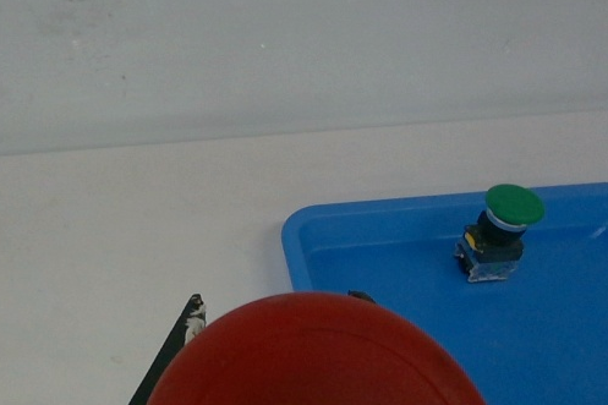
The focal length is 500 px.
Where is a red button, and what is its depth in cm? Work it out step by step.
Location: (322, 393)
Edges: (154, 388), (476, 388)
Apparent span = 476 - 154 = 322 px
Physical span ≈ 4.5 cm
Distance from the camera = focal length * physical span / apparent span = 500 * 4.5 / 322 = 7.0 cm
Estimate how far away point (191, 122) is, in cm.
53.3
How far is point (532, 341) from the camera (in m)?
0.34
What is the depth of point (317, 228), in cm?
39.4
